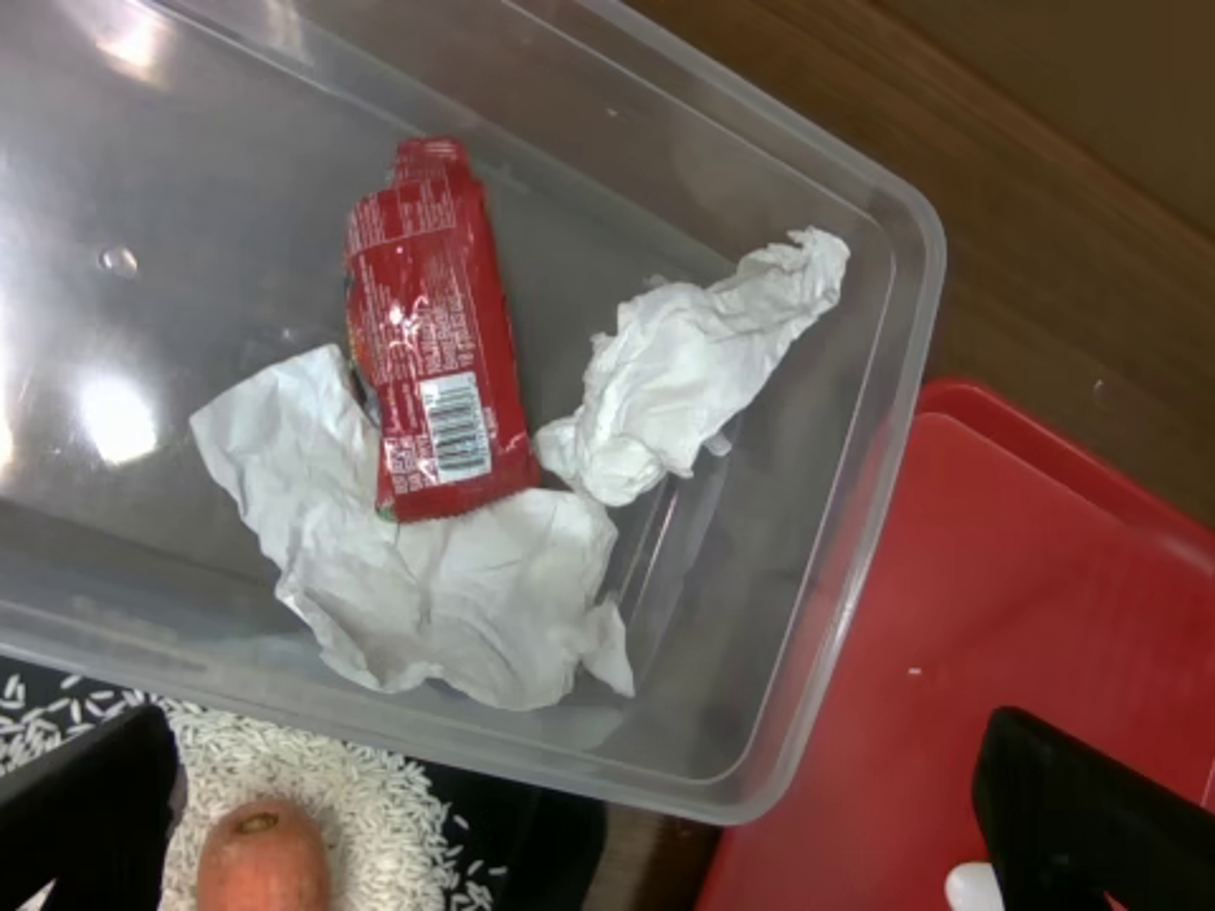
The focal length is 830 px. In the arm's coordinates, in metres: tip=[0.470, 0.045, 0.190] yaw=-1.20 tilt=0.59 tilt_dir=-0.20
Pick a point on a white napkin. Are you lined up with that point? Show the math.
White napkin: pixel (449, 598)
Going straight down, the gripper lands at: (394, 587)
Offset right in the image ≈ 0.018 m
Offset up in the image ≈ -0.005 m
Image right, in the arm's axes = (cos(yaw), sin(yaw)) = (cos(-1.20), sin(-1.20)) = (0.362, -0.932)
Image up, in the arm's axes = (-sin(yaw), cos(yaw)) = (0.932, 0.362)
Move = offset right × image right + offset up × image up = 0.018 × (0.362, -0.932) + (-0.005) × (0.932, 0.362) = (0.002, -0.019) m
Target = tip + move = (0.470, 0.045) + (0.002, -0.019) = (0.472, 0.026) m
Length of the move = √(0.002² + (-0.019)²) = 0.019 m
Lined up (within 0.02 m)? 0.019 < 0.02, so yes
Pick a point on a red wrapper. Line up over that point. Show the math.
Red wrapper: pixel (426, 317)
Going straight down, the gripper lands at: (394, 587)
Offset right in the image ≈ 0.008 m
Offset up in the image ≈ 0.082 m
Image right, in the arm's axes = (cos(yaw), sin(yaw)) = (cos(-1.20), sin(-1.20)) = (0.362, -0.932)
Image up, in the arm's axes = (-sin(yaw), cos(yaw)) = (0.932, 0.362)
Move = offset right × image right + offset up × image up = 0.008 × (0.362, -0.932) + 0.082 × (0.932, 0.362) = (0.079, 0.022) m
Target = tip + move = (0.470, 0.045) + (0.079, 0.022) = (0.549, 0.067) m
Length of the move = √(0.079² + 0.022²) = 0.082 m
Already lined up (within 0.02 m)? 0.082 ≥ 0.02, so no
